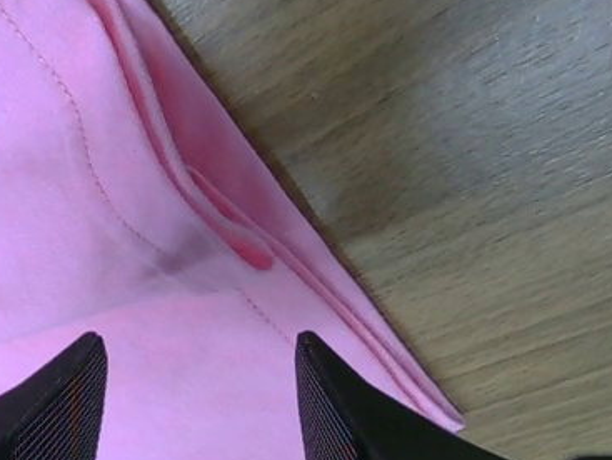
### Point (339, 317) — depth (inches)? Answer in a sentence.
It's about 7.1 in away.

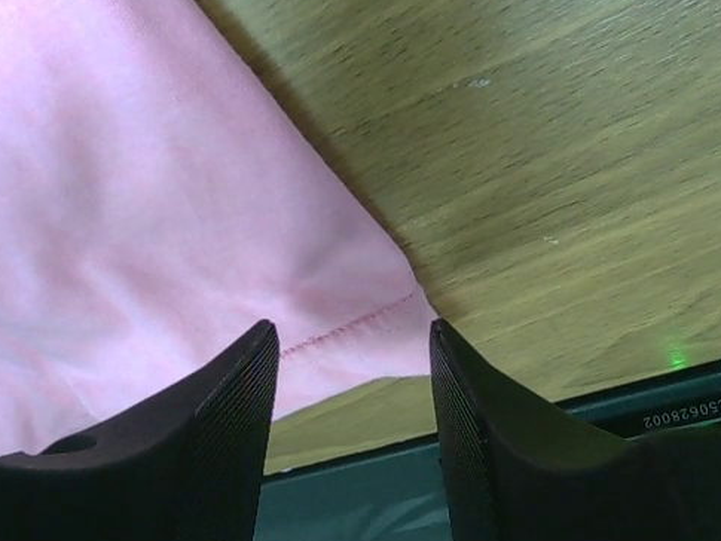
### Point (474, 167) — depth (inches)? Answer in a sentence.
It's about 5.3 in away.

